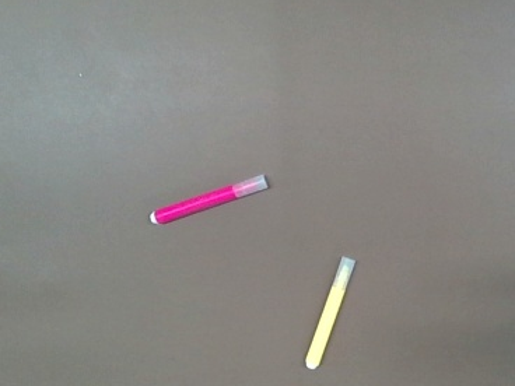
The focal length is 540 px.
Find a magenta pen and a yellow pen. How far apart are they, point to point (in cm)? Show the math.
Magenta pen: pixel (212, 203), depth ≈ 60.0 cm
Yellow pen: pixel (330, 313), depth ≈ 60.9 cm
Gap in the image plane ≈ 18.1 cm
Depth gap = 60.9 − 60.0 = 0.9 cm
Total distance = √(gap in the image plane² + depth gap²) = √(18.1² + 0.9²) = 18.1 cm
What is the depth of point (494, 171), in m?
0.591
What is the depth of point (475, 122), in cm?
58.7
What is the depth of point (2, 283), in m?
0.614
